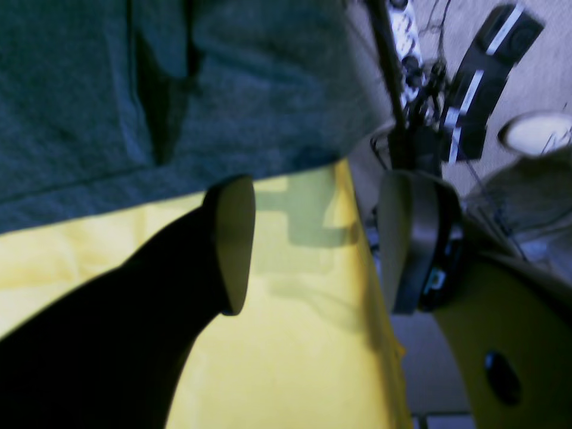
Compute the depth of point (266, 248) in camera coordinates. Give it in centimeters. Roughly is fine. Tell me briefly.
The camera is separated from point (266, 248) by 21 centimeters.
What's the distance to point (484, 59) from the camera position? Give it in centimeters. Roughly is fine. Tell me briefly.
Point (484, 59) has a depth from the camera of 73 centimeters.
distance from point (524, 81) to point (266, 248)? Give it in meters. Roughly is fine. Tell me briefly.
Straight-line distance, point (524, 81) to point (266, 248): 0.91 meters.
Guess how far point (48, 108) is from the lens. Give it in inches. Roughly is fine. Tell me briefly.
Measured from the camera, point (48, 108) is 7 inches away.
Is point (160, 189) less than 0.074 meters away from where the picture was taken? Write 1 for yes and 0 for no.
0
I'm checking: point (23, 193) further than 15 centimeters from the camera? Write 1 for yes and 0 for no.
1
